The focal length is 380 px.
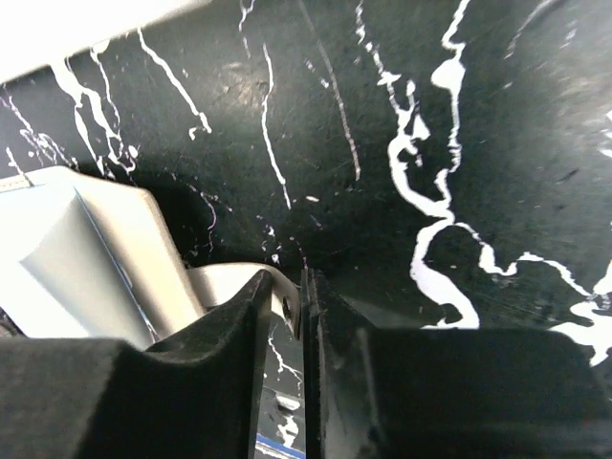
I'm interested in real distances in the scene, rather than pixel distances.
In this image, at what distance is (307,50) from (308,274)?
7.5cm

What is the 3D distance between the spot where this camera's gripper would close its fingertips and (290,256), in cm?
0.8

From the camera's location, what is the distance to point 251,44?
10.8 centimetres

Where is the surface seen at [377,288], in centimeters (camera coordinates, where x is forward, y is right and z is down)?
(14.2, 2.7, 2.1)

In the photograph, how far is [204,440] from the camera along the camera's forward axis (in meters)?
0.064

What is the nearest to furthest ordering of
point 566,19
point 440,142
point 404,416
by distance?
point 404,416 < point 566,19 < point 440,142

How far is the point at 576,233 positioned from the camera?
0.101 m

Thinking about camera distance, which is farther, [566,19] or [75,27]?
[75,27]

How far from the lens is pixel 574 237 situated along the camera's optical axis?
0.335 feet

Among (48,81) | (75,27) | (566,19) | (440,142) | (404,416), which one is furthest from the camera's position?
(48,81)

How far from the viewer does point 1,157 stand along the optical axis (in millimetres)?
197

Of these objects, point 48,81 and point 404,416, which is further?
point 48,81

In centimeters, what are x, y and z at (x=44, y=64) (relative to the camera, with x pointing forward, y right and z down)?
(14.5, -10.2, -6.6)

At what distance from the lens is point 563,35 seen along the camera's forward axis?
0.079 m

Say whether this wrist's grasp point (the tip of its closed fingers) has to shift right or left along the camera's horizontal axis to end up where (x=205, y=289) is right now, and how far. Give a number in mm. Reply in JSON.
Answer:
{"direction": "left", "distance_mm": 41}

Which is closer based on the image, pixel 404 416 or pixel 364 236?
pixel 404 416

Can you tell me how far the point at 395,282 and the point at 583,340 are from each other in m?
0.061

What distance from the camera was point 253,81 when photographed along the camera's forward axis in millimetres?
114

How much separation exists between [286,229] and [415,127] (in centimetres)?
6.2

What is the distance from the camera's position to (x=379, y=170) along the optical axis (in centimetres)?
11.4

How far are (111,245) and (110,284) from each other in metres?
0.019

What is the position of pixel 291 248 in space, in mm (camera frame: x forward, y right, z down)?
(148, -6, 6)

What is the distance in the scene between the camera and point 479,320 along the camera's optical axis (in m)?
0.131

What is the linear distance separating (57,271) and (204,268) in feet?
0.192

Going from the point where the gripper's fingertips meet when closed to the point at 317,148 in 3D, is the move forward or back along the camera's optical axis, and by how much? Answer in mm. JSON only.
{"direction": "back", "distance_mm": 31}

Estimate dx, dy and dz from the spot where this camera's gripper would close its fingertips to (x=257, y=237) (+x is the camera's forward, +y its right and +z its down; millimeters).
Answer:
(3, -12, -15)

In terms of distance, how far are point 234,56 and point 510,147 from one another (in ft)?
0.268
